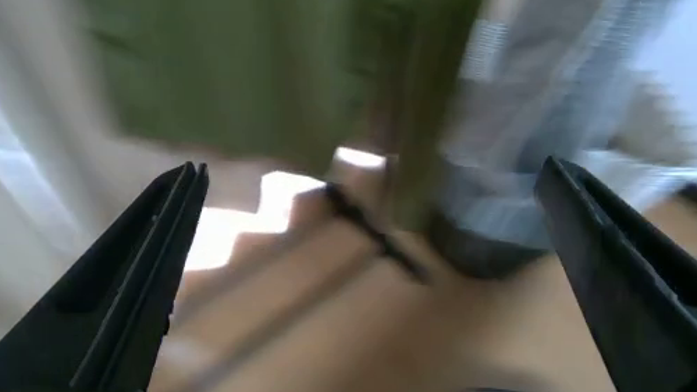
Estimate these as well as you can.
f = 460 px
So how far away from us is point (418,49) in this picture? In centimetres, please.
51 centimetres
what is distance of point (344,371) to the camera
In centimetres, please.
92 centimetres
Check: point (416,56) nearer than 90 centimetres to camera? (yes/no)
yes
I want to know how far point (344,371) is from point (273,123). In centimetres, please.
55 centimetres
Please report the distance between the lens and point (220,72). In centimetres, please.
56 centimetres
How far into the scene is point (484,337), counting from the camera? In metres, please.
1.00 metres
